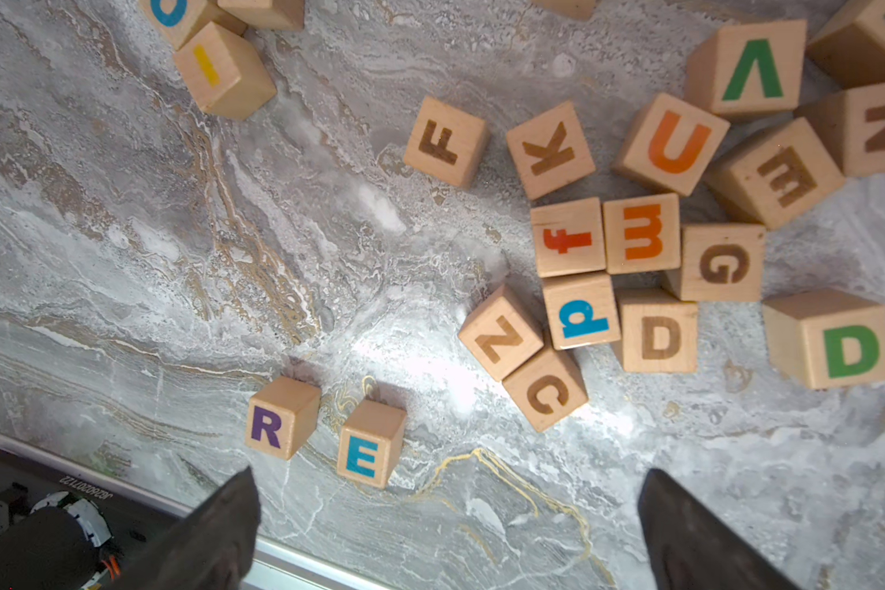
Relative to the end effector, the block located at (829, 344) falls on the right.
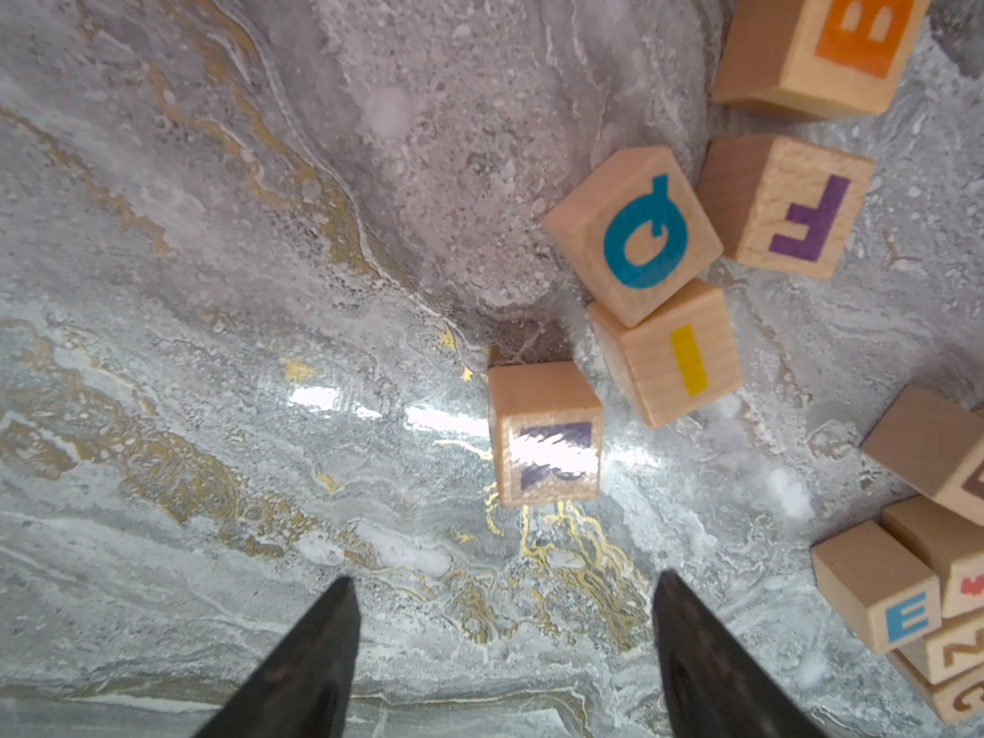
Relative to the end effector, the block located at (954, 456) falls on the right.
